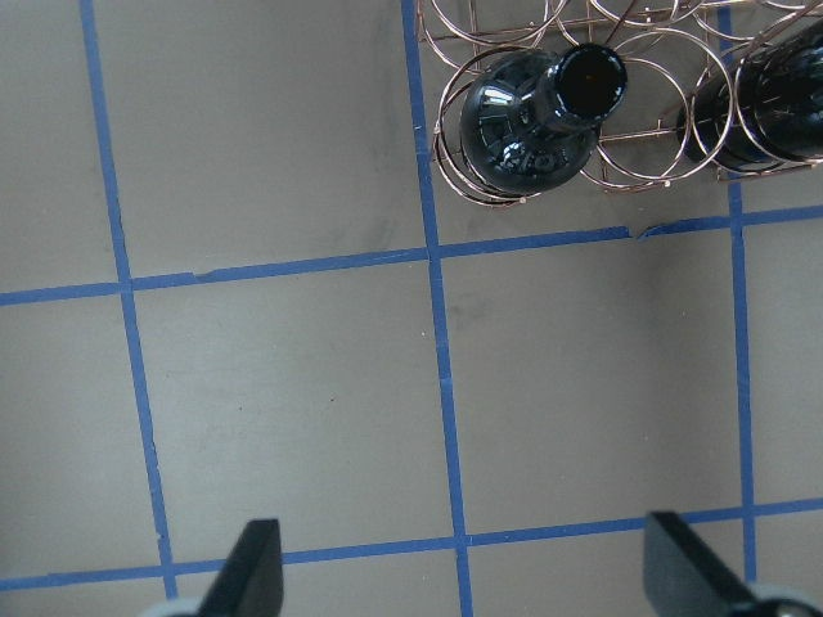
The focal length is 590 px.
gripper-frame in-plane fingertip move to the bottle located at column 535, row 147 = right: 47 millimeters and up: 125 millimeters
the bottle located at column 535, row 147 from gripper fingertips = 197 millimeters
